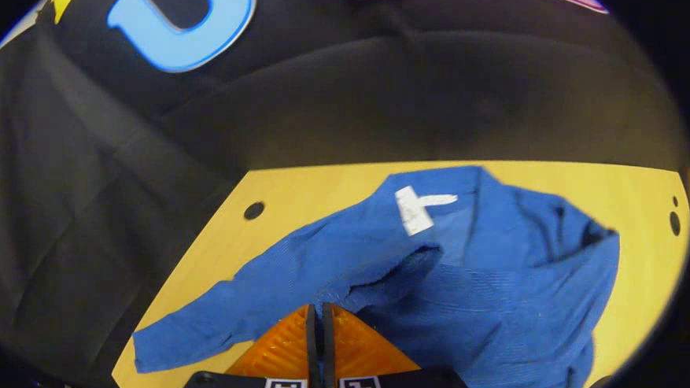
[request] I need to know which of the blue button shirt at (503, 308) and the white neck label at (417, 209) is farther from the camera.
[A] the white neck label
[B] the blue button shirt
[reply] [A]
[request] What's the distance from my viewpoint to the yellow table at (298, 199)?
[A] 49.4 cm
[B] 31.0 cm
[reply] [A]
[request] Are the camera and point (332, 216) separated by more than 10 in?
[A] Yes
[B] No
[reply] [A]
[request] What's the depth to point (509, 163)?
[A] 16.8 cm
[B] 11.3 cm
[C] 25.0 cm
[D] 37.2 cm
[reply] [D]
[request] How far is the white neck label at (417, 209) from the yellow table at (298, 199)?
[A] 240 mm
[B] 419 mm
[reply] [A]
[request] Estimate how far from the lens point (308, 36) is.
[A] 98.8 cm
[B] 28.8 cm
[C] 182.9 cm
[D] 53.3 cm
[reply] [B]
